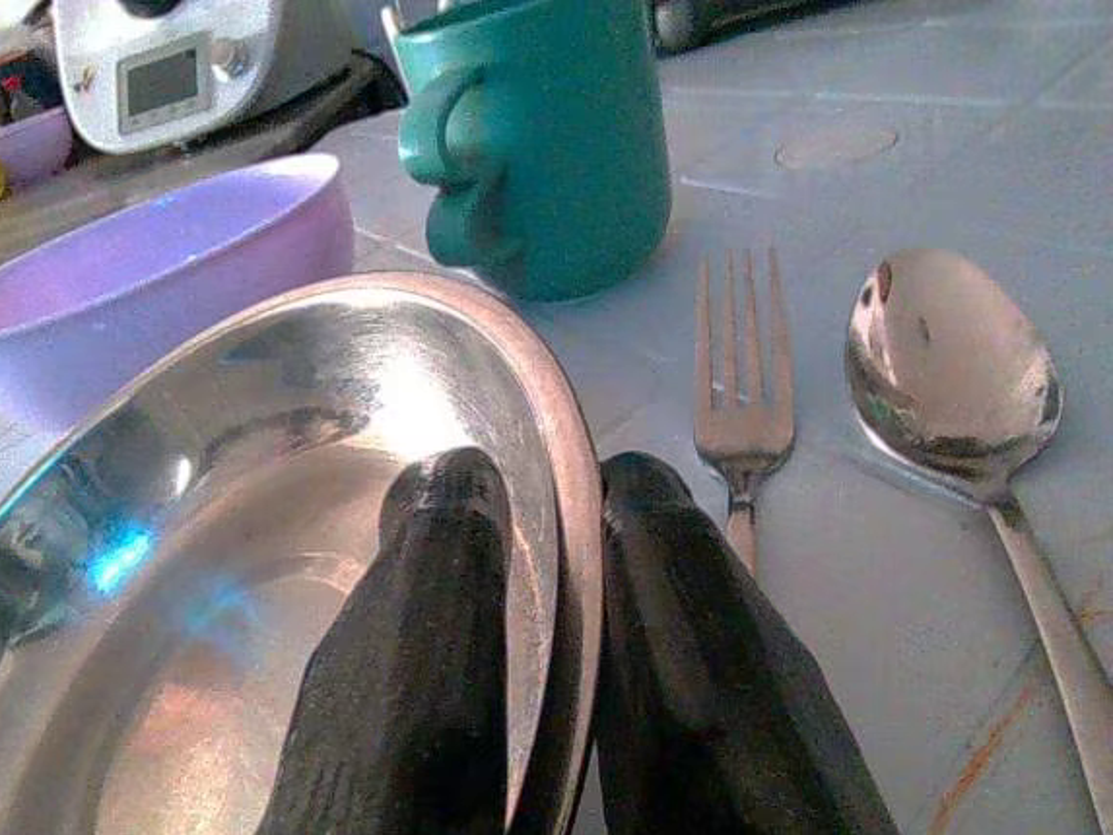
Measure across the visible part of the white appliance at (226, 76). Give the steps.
Physical span ≈ 28.1 cm
Endpoints: (61, 76), (329, 76)
Span in pixels = 329 − 61 = 268 px
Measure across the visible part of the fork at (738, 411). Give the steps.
Physical span ≈ 2.0 cm
Endpoints: (696, 411), (791, 411)
Span in pixels = 791 − 696 = 95 px
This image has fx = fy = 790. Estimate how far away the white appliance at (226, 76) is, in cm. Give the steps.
Depth = focal length × physical span / span in pixels = 790 × 28.1 / 268 = 82.8 cm
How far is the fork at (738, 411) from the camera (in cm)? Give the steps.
Depth = focal length × physical span / span in pixels = 790 × 2.0 / 95 = 16.6 cm
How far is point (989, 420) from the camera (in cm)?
14.2
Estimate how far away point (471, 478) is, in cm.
8.7
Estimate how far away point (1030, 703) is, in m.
0.11
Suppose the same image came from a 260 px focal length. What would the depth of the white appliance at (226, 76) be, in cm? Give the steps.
Depth = focal length × physical span / span in pixels = 260 × 28.1 / 268 = 27.3 cm
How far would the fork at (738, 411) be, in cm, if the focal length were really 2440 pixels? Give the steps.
Depth = focal length × physical span / span in pixels = 2440 × 2.0 / 95 = 51.4 cm
